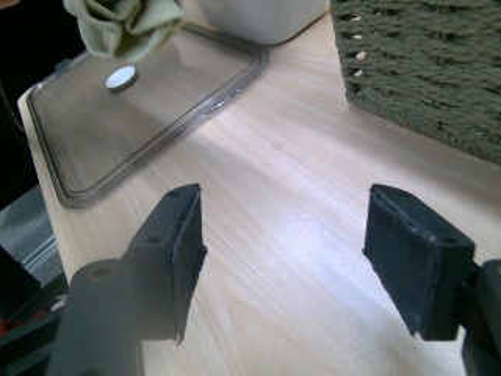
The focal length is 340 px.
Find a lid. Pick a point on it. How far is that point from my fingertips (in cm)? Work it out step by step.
Where the fingertips would meet: at (281, 206), depth ≈ 11.2 cm
Lid: at (104, 127), depth ≈ 30.9 cm
Forward = object depth − fingertip depth = 30.9 − 11.2 = 19.7 cm
Right of the fingertips ≈ -14.6 cm
Down from the fingertips ≈ -6.0 cm
Straight-line distance = √(forward² + right² + down²) = √(19.7² + (-14.6)² + (-6.0)²) = 25.2 cm
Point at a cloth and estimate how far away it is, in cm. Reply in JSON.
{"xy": [127, 27], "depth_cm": 16.9}
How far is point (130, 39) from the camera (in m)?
0.174
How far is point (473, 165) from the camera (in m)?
0.156
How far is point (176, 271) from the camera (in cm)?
7.3
